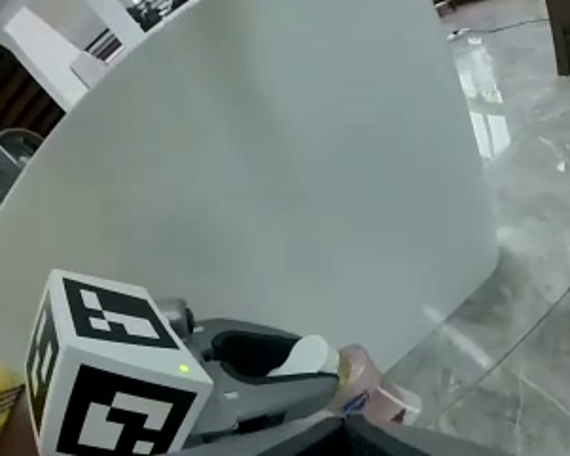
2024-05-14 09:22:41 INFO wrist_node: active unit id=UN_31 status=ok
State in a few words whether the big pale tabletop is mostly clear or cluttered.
Mostly clear
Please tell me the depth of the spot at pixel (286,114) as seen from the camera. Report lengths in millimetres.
255 millimetres
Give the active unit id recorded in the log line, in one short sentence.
The active unit id is UN_31.
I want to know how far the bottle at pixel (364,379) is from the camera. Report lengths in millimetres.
208 millimetres
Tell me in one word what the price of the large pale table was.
Unknown
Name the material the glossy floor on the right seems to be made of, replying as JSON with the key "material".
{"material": "polished stone or tile"}
